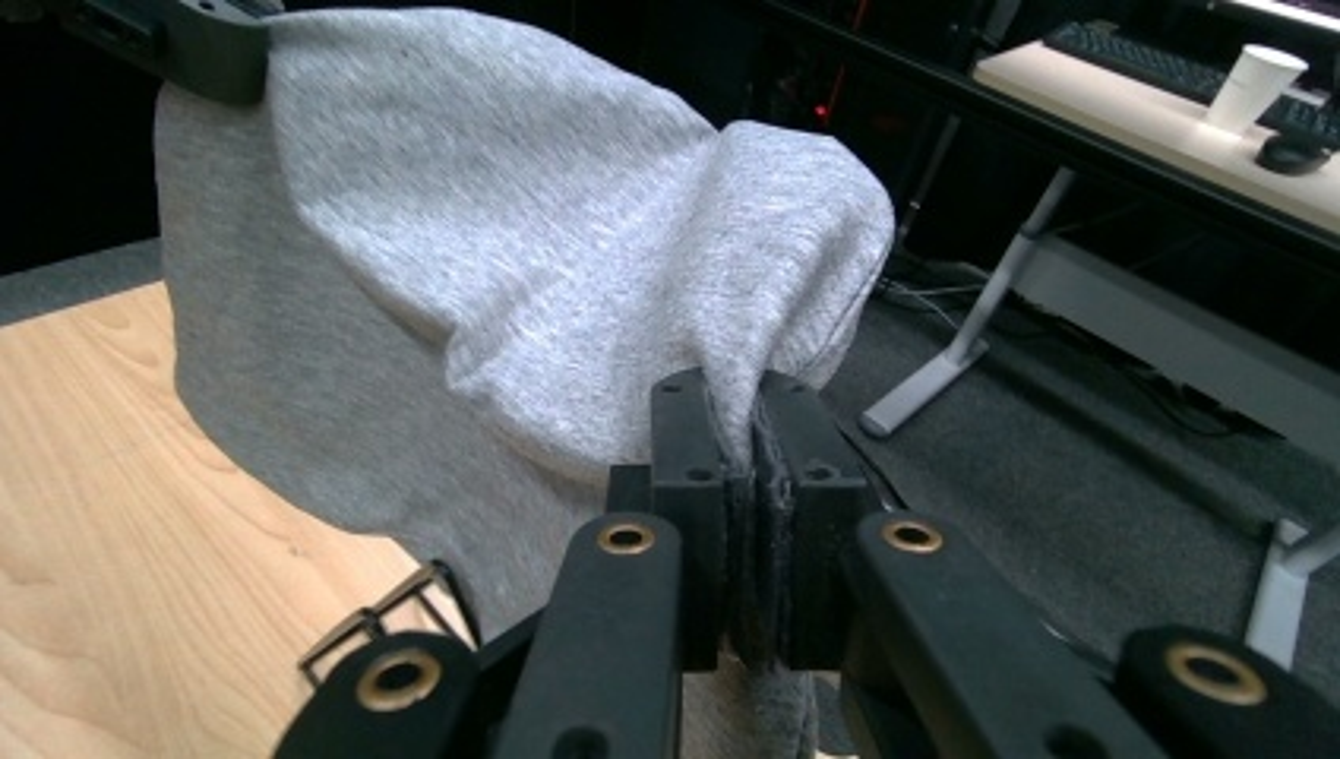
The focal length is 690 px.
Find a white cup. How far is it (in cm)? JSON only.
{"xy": [1256, 80], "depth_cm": 90.2}
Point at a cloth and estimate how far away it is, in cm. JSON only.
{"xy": [523, 238], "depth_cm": 17.4}
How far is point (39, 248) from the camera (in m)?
1.038
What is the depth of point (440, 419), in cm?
17.2
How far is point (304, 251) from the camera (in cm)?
17.9
